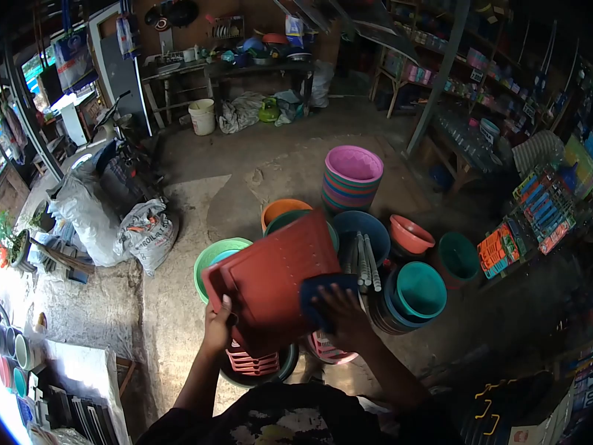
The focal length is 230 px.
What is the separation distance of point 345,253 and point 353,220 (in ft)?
0.926

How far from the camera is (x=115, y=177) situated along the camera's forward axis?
1358 mm

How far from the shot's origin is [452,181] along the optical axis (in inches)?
74.46

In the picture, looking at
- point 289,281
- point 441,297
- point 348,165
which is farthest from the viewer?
point 348,165

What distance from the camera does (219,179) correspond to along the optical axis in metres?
2.033

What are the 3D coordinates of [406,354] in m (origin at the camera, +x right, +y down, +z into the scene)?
(0.767, 0.914, 1.258)

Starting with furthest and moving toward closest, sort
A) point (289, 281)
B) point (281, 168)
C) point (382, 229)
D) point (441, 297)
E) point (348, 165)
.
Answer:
1. point (281, 168)
2. point (348, 165)
3. point (382, 229)
4. point (441, 297)
5. point (289, 281)

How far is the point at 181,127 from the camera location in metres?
2.340

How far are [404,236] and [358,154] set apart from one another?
2.226ft

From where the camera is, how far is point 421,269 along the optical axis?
1.140 metres

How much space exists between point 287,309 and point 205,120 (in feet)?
7.841

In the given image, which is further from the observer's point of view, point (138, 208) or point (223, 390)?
point (138, 208)

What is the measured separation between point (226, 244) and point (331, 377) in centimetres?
102.8

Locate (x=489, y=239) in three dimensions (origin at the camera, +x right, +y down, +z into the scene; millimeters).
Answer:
(1461, 121, 1264)

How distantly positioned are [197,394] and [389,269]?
1.291 m

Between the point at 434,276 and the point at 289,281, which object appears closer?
the point at 289,281

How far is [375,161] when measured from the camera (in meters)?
1.492

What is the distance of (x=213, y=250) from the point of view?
116.1 cm

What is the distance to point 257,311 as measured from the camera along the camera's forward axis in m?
0.471

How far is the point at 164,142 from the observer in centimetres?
225.2

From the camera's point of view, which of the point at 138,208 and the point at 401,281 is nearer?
the point at 401,281

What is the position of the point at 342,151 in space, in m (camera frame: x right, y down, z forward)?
(0.336, -0.520, 1.606)

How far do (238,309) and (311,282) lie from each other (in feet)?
0.571
